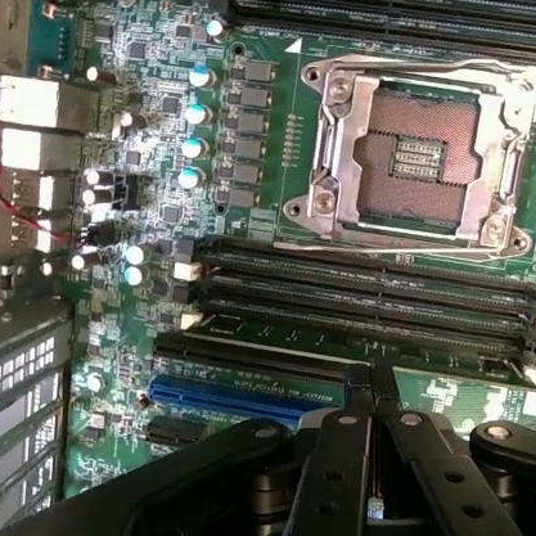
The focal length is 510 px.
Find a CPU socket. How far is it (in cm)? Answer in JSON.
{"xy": [423, 140], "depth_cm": 20.3}
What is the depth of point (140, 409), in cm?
23.0
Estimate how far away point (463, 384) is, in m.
0.22
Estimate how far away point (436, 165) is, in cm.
20.4
